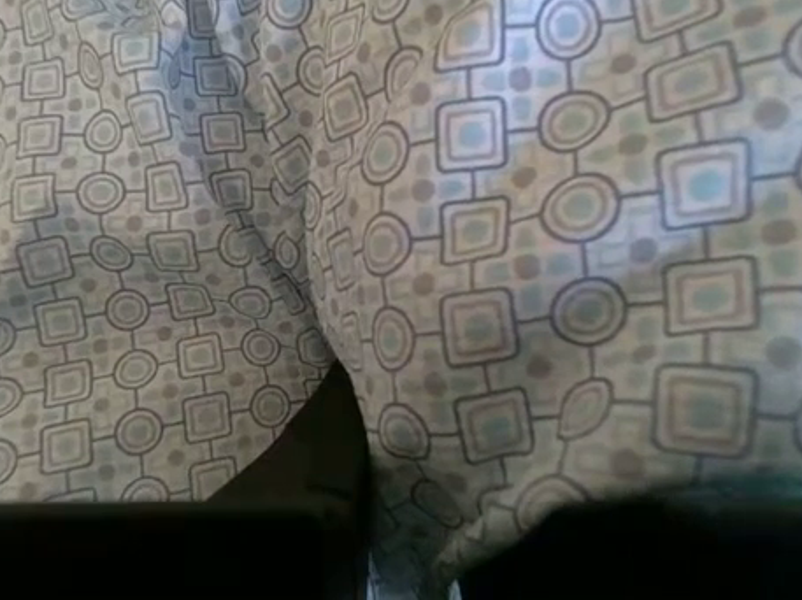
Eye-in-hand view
Lining the jaws up with the cloth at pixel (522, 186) requires a translation of 1.0 cm right and 4.3 cm up.
The cloth has a depth from the camera of 6.8 cm.
